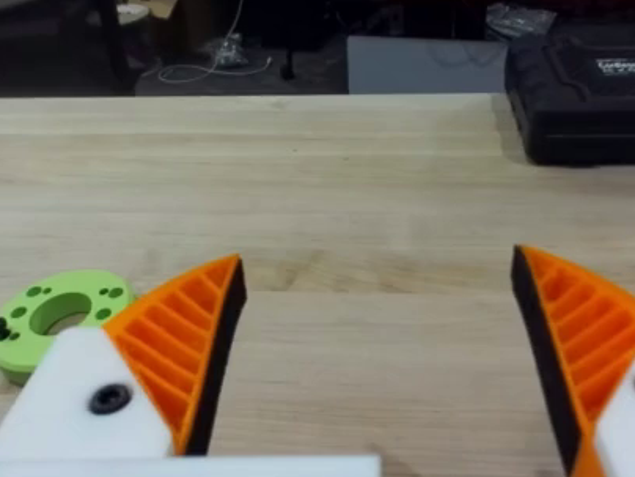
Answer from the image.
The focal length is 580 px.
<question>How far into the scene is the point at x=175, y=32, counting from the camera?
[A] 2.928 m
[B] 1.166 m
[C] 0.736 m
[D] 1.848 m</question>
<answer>A</answer>
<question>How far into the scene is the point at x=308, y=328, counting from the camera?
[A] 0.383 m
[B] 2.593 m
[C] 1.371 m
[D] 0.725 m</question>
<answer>A</answer>
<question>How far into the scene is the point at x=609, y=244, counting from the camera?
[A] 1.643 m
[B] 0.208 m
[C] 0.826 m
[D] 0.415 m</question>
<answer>D</answer>
